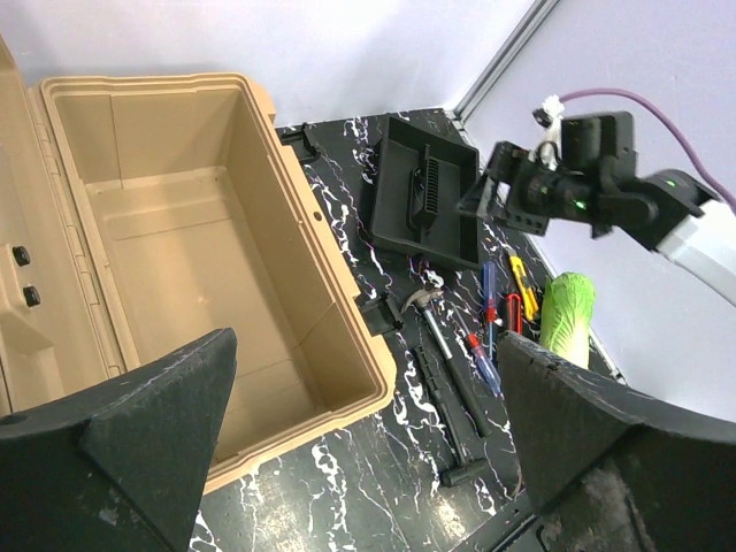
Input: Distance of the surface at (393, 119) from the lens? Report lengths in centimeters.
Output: 83.7 cm
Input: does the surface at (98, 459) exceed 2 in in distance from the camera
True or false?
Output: True
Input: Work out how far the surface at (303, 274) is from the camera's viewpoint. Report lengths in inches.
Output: 21.3 in
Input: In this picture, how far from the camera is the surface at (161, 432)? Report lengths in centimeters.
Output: 9.8 cm
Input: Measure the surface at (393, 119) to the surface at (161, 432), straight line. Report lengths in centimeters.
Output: 81.7 cm
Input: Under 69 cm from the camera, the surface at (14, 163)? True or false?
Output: True
